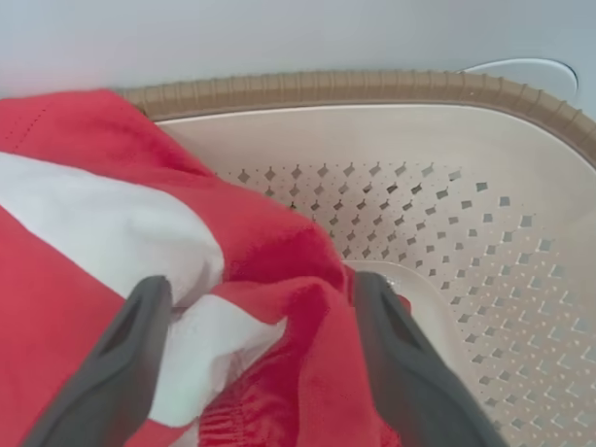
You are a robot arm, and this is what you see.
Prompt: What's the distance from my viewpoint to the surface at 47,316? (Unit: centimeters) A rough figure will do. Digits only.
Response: 13

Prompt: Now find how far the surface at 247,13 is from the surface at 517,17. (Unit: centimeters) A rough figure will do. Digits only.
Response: 12

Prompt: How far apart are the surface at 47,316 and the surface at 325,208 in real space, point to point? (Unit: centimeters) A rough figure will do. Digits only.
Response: 16

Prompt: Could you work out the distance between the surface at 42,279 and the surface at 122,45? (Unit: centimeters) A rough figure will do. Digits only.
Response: 9

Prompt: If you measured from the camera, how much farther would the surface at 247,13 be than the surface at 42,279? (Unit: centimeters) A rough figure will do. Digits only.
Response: 4

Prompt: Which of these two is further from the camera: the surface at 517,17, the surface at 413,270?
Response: surface at 413,270

